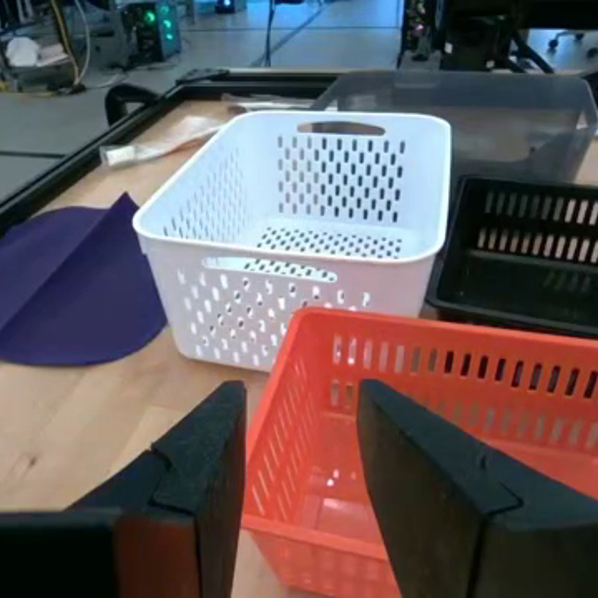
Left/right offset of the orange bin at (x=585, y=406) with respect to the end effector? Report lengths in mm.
130 millimeters right.
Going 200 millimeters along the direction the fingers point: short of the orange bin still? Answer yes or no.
No.
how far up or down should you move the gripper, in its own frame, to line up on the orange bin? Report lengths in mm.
61 millimeters down.
